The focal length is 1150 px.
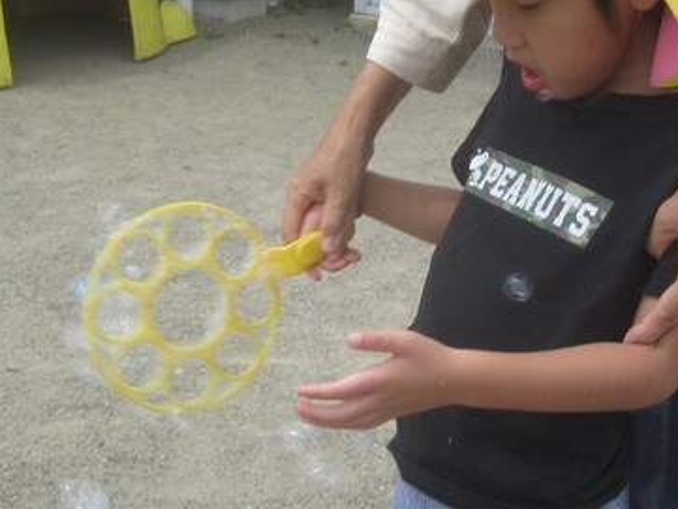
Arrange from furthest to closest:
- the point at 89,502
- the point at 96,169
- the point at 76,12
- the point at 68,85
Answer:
the point at 76,12 > the point at 68,85 > the point at 96,169 > the point at 89,502

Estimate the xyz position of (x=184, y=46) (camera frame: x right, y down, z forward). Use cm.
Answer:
(-89, -120, 668)

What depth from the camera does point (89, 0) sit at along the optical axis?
7502mm

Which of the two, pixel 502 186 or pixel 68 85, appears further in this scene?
pixel 68 85

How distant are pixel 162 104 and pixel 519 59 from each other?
4.37 metres

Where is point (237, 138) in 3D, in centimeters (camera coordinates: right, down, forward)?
(-43, -50, 497)

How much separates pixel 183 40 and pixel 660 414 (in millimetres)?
5712

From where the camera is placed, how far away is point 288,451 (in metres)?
2.67

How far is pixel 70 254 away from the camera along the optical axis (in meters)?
3.71

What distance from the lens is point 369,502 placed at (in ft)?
8.15

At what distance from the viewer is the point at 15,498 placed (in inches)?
98.5

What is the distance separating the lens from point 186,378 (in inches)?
116

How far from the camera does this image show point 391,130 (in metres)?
5.12

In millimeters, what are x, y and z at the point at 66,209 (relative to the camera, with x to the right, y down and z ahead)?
(-947, -159, 4094)

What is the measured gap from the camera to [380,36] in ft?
5.26

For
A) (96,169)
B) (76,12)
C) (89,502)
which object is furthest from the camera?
(76,12)

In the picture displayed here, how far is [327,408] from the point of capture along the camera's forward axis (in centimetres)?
115

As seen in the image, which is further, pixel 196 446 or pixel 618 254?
pixel 196 446

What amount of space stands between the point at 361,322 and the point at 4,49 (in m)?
3.11

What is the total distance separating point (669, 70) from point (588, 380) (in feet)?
1.11

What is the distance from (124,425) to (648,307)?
1.83 m

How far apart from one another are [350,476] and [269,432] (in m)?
0.26

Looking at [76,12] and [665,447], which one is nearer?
[665,447]
